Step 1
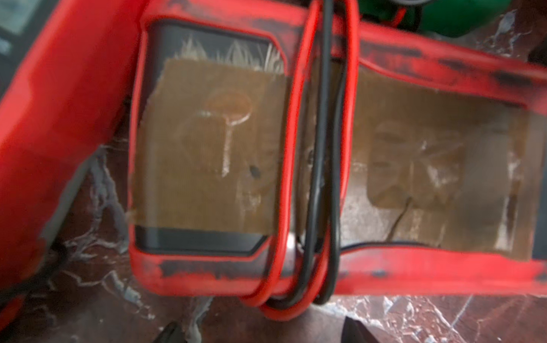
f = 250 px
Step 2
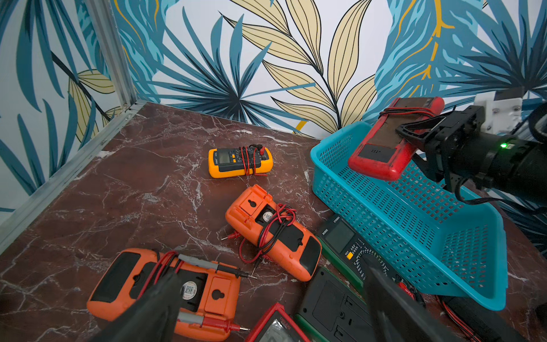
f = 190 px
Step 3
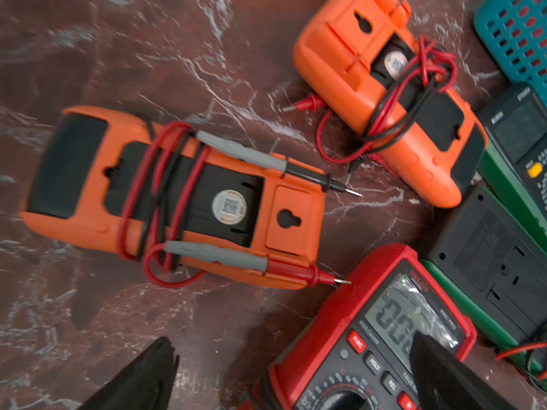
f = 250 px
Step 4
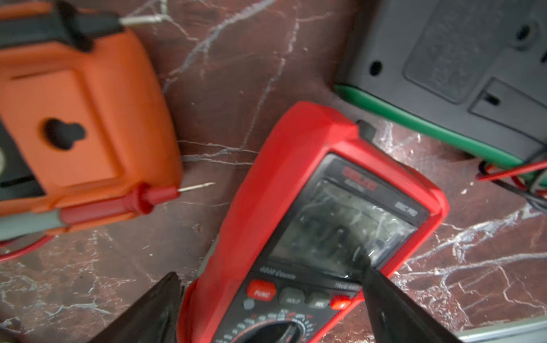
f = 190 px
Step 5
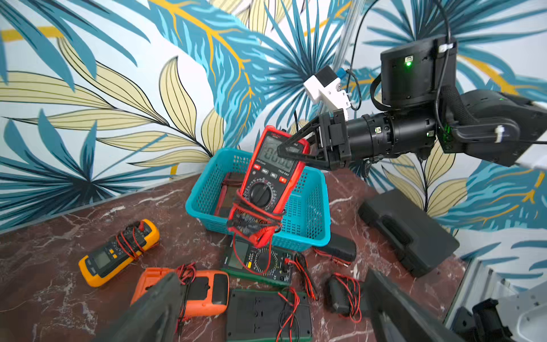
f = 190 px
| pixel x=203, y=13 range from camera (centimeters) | 46.3 |
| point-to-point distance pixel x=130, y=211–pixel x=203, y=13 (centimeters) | 51.5 |
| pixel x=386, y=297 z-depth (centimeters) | 7.6 |
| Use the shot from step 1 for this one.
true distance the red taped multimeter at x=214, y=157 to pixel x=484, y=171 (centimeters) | 9.3 |
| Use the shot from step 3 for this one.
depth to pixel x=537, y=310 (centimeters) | 18.1 |
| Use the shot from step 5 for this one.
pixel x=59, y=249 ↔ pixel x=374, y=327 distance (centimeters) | 63.9 |
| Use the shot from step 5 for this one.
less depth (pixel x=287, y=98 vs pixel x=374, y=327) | pixel x=374, y=327 |
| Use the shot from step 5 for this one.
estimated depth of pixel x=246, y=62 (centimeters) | 59.5 |
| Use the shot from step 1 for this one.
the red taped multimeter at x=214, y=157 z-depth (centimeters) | 7.0 |
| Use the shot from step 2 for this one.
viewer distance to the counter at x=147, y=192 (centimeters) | 37.0 |
